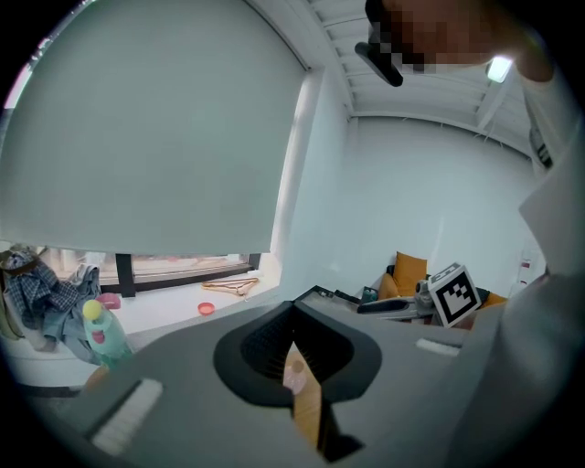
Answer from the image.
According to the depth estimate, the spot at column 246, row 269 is 112 cm from the camera.
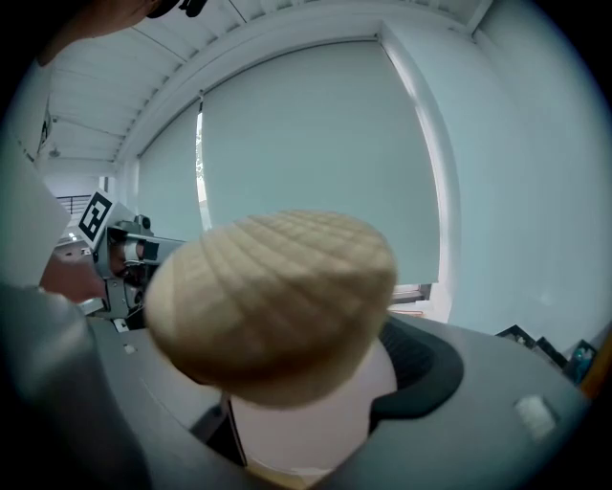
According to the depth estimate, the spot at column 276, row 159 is 87 cm from the camera.
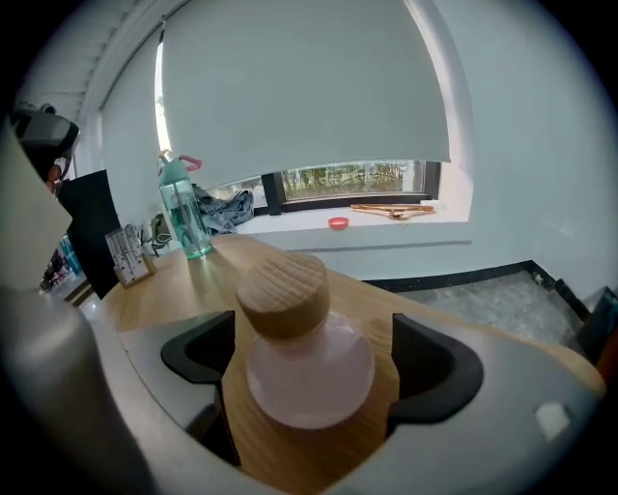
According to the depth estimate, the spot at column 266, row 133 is 59 cm from the camera.
